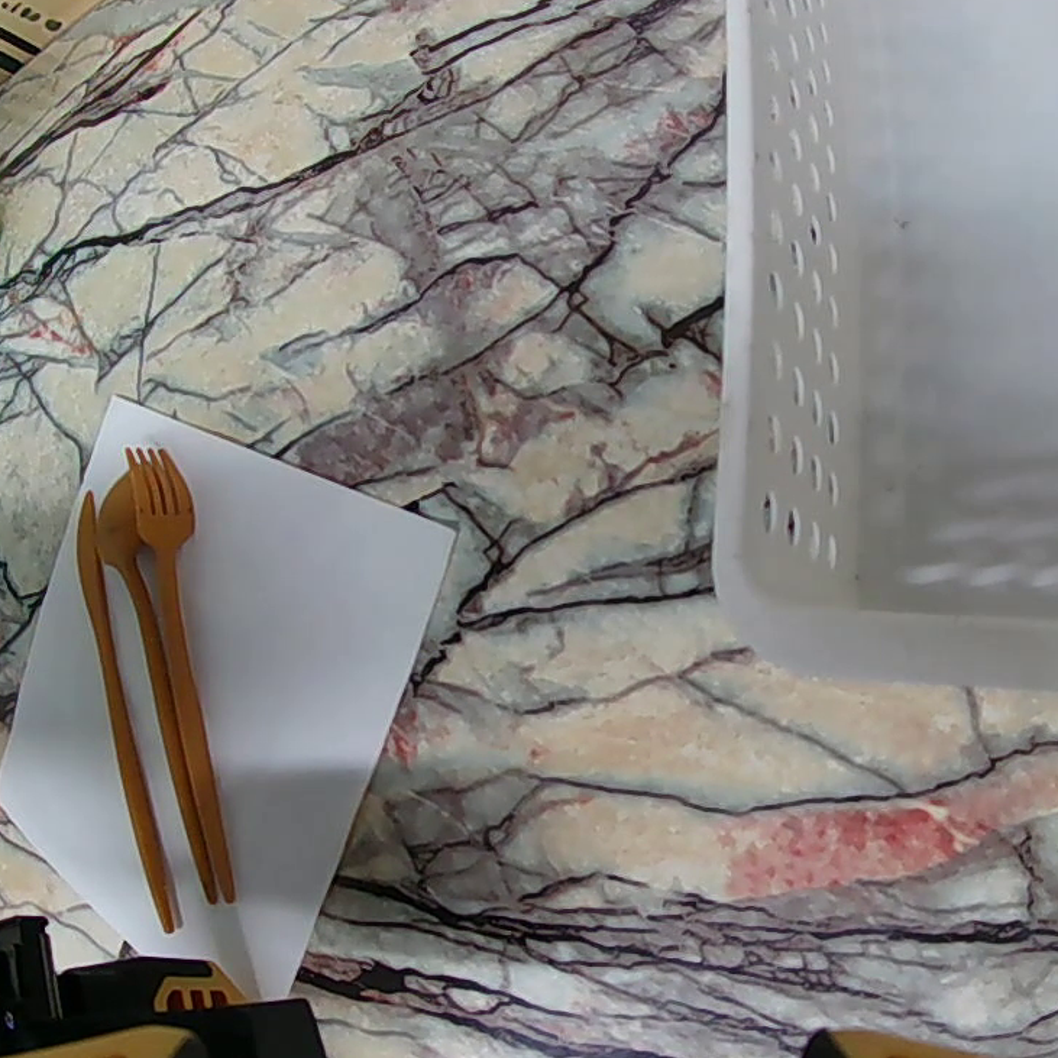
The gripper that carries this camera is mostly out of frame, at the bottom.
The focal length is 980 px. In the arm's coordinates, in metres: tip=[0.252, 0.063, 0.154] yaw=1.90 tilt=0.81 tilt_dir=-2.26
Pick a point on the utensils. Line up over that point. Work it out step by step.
Utensils: pixel (155, 679)
Going straight down, the gripper lands at: (827, 827)
Gap right in the image ≈ -0.240 m
Gap up in the image ≈ 0.041 m
Image right, in the arm's axes = (cos(yaw), sin(yaw)) = (cos(1.90), sin(1.90)) = (-0.323, 0.946)
Image up, in the arm's axes = (-sin(yaw), cos(yaw)) = (-0.946, -0.323)
Move = gap right × image right + gap up × image up = -0.240 × (-0.323, 0.946) + 0.041 × (-0.946, -0.323) = (0.039, -0.240) m
Goal = tip + move = (0.252, 0.063) + (0.039, -0.240) = (0.291, -0.177) m
Distance to move = √(0.039² + (-0.240)²) = 0.243 m
Lined up before the move (within 0.02 m)? 0.243 ≥ 0.02, so no
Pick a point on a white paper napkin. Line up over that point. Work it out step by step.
White paper napkin: pixel (256, 634)
Going straight down, the gripper lands at: (827, 827)
Gap right in the image ≈ -0.192 m
Gap up in the image ≈ 0.057 m
Image right, in the arm's axes = (cos(yaw), sin(yaw)) = (cos(1.90), sin(1.90)) = (-0.323, 0.946)
Image up, in the arm's axes = (-sin(yaw), cos(yaw)) = (-0.946, -0.323)
Move = gap right × image right + gap up × image up = -0.192 × (-0.323, 0.946) + 0.057 × (-0.946, -0.323) = (0.008, -0.200) m
Goal = tip + move = (0.252, 0.063) + (0.008, -0.200) = (0.260, -0.137) m
Distance to move = √(0.008² + (-0.200)²) = 0.200 m
Lined up before the move (within 0.02 m)? 0.200 ≥ 0.02, so no
